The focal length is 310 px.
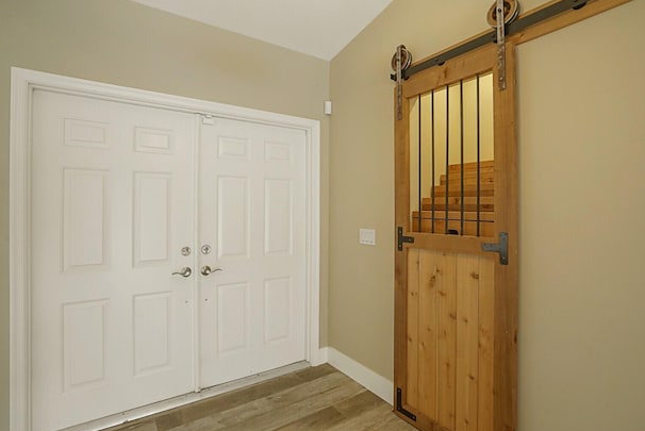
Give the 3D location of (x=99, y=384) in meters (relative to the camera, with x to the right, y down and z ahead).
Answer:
(-1.43, 1.08, 2.03)

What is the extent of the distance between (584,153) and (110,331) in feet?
9.26

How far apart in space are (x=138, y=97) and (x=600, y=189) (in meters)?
2.60

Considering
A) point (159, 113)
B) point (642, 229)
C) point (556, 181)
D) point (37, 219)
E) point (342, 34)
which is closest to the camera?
point (642, 229)

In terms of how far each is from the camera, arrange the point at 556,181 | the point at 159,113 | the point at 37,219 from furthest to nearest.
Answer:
the point at 159,113
the point at 37,219
the point at 556,181

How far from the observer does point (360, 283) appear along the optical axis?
2578 mm

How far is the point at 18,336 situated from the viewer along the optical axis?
176 cm

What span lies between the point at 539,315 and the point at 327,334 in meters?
1.83

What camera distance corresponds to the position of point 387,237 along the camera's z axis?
91.1 inches

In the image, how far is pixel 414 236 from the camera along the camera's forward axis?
2063 mm

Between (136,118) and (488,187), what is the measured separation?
2.29 m

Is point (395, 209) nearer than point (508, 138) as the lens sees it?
No

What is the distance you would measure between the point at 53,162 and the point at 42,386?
4.39 ft

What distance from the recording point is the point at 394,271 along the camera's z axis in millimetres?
2250

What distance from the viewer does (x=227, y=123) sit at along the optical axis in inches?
96.7

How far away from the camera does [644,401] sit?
1232 millimetres

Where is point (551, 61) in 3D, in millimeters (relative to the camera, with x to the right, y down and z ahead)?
(1086, -731, 1481)

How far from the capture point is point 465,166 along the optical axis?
197cm

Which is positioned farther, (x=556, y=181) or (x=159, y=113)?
(x=159, y=113)

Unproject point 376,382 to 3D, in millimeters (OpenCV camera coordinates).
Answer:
(407, 1266, 2400)

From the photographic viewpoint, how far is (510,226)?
62.9 inches

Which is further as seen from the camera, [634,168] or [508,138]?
[508,138]

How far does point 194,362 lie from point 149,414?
0.39 metres
